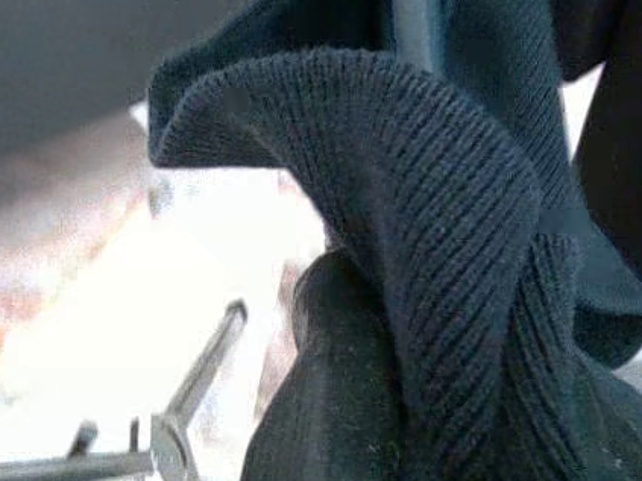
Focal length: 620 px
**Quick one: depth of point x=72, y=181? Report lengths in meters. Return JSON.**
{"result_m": 1.069}

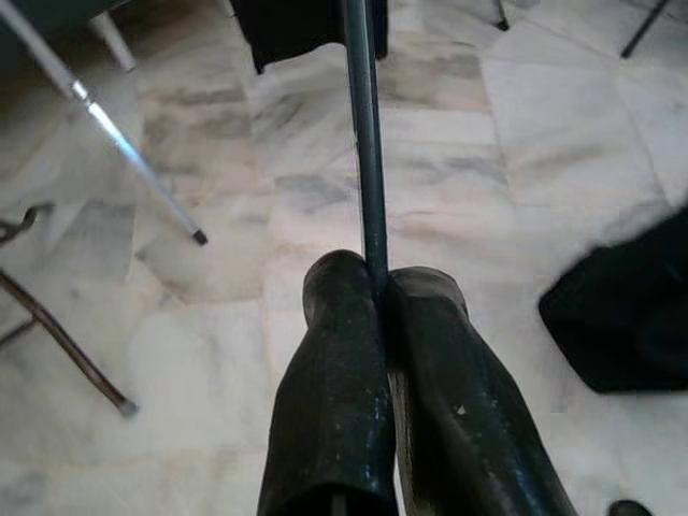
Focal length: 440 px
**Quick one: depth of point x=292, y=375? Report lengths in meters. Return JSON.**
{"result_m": 0.066}

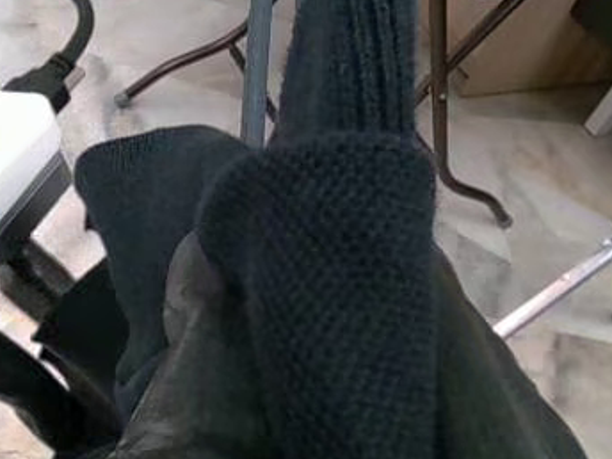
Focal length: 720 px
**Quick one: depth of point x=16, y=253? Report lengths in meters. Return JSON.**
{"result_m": 0.204}

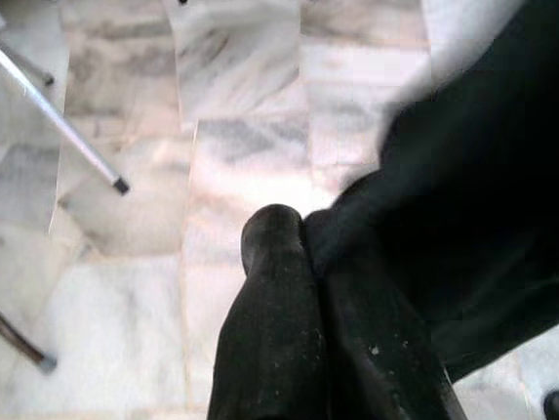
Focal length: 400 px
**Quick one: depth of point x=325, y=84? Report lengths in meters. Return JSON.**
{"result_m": 0.958}

